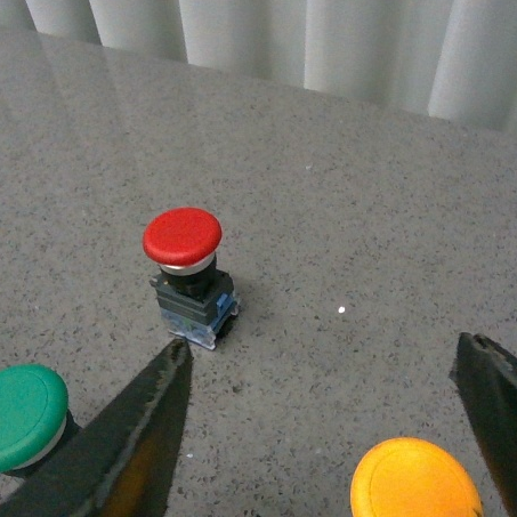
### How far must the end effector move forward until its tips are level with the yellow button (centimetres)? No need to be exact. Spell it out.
One centimetre

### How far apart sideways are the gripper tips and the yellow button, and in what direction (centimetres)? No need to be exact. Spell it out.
Four centimetres to the right

